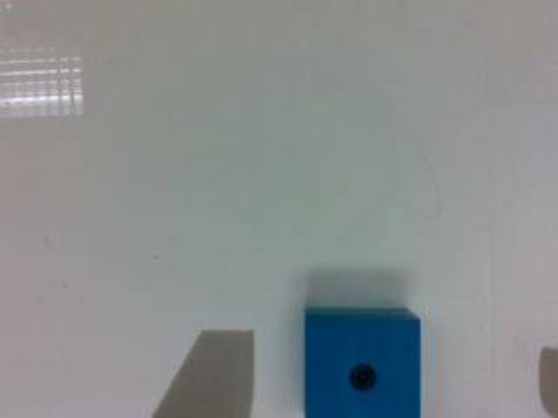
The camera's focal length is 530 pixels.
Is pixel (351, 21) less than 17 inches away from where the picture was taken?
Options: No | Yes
Yes
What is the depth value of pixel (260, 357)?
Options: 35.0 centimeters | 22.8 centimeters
35.0 centimeters
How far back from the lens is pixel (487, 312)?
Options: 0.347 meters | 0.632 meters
0.347 meters
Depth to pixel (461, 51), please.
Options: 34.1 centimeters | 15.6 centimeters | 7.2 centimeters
34.1 centimeters
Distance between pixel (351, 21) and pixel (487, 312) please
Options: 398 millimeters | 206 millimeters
206 millimeters
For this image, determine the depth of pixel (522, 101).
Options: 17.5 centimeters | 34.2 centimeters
34.2 centimeters
